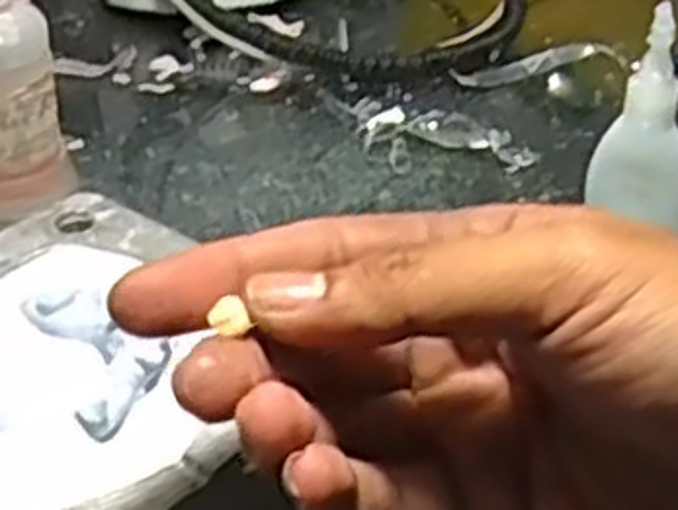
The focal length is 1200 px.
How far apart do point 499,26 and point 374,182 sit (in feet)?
0.410

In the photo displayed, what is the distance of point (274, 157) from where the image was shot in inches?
18.36

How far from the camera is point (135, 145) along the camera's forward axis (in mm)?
474

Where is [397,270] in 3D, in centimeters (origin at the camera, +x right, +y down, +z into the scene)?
(1.2, 0.3, 23.6)

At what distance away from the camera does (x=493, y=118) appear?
19.37 inches

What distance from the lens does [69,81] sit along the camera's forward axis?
50.7cm

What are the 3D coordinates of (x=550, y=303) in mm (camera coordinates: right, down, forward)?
(40, 9, 227)

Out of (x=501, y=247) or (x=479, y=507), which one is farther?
(x=479, y=507)

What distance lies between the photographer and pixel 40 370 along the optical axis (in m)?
0.304

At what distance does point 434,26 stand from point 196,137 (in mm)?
161

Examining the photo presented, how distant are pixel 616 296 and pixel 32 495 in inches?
5.34

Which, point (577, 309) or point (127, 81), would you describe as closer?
point (577, 309)

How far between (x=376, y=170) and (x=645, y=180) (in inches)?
4.27

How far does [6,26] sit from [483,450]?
0.722 feet

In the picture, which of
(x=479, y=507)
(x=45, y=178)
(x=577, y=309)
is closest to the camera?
(x=577, y=309)

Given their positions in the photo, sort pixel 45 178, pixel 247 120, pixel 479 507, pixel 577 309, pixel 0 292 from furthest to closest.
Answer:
pixel 247 120 > pixel 45 178 > pixel 0 292 > pixel 479 507 > pixel 577 309

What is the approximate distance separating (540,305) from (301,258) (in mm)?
53

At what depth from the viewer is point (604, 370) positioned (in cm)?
22.4

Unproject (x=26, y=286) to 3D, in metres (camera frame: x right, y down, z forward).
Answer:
(-0.084, 0.008, 0.336)

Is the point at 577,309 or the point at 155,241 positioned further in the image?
the point at 155,241

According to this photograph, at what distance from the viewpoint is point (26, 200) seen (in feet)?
1.394

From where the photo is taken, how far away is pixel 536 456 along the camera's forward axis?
0.854 ft

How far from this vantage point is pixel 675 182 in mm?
397
